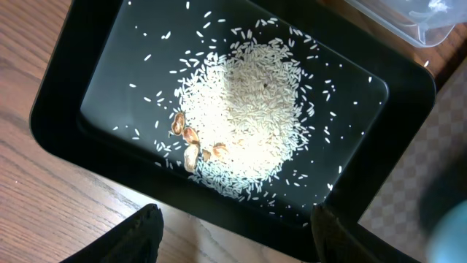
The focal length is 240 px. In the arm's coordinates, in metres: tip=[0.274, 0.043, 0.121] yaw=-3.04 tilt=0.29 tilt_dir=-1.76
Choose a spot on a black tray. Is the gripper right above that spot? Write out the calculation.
Black tray: at (71, 125)
Going straight down, the gripper lands at: (223, 143)
Error right in the image ≈ -0.132 m
Error up in the image ≈ 0.018 m
Image right, in the arm's axes = (cos(yaw), sin(yaw)) = (cos(-3.04), sin(-3.04)) = (-0.995, -0.101)
Image up, in the arm's axes = (-sin(yaw), cos(yaw)) = (0.101, -0.995)
Move = error right · image right + error up · image up = -0.132 · (-0.995, -0.101) + 0.018 · (0.101, -0.995) = (0.133, -0.005) m
Goal = tip + move = (0.274, 0.043) + (0.133, -0.005) = (0.407, 0.038) m
Length of the move = √(0.133² + (-0.005)²) = 0.133 m
Lined up (within 0.02 m)? 0.133 ≥ 0.02, so no
